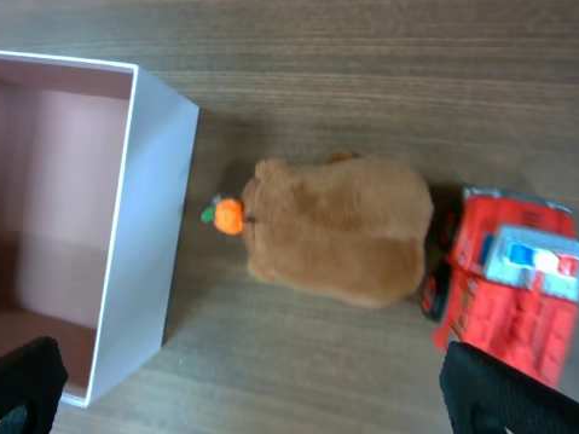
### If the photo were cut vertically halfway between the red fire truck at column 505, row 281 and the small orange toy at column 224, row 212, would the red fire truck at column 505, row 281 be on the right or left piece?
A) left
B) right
B

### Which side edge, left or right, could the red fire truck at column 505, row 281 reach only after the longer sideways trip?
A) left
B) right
A

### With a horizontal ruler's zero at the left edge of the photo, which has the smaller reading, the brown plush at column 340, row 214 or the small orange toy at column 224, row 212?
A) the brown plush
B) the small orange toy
B

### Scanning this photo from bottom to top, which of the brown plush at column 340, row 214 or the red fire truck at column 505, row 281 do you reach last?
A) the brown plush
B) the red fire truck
A

